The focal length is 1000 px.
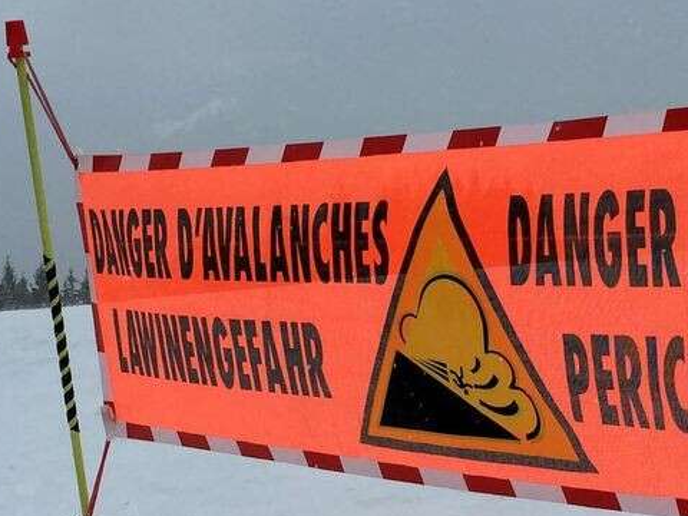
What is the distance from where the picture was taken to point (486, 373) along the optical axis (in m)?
3.86

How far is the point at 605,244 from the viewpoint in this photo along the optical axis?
11.5 feet

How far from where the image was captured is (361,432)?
427 cm

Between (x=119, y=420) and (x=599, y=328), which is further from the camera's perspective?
(x=119, y=420)

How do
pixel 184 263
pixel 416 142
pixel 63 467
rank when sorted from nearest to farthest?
pixel 416 142 < pixel 184 263 < pixel 63 467

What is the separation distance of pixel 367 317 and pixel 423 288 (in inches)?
12.7

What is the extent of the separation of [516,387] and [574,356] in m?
0.29

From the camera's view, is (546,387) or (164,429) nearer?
(546,387)

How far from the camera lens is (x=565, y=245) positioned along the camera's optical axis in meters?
3.60

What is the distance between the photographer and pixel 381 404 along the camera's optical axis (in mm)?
4182

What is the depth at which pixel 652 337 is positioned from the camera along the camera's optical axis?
11.2 feet

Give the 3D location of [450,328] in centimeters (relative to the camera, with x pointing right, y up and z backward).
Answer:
(42, -28, -393)

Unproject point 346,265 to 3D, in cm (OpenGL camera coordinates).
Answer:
(1, -3, -423)

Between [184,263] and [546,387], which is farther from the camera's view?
[184,263]

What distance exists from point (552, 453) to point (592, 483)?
196 millimetres

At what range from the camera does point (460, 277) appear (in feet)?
12.7

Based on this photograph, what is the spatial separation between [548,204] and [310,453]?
1.64m

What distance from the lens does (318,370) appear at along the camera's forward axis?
14.4 feet

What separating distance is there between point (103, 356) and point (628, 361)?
2.87 meters

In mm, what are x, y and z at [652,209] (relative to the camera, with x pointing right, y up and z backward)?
(1079, 172, -3394)

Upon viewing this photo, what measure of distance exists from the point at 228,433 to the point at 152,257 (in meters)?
0.92

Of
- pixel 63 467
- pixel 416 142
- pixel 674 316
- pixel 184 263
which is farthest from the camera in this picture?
pixel 63 467

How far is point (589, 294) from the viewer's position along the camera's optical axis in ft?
11.7
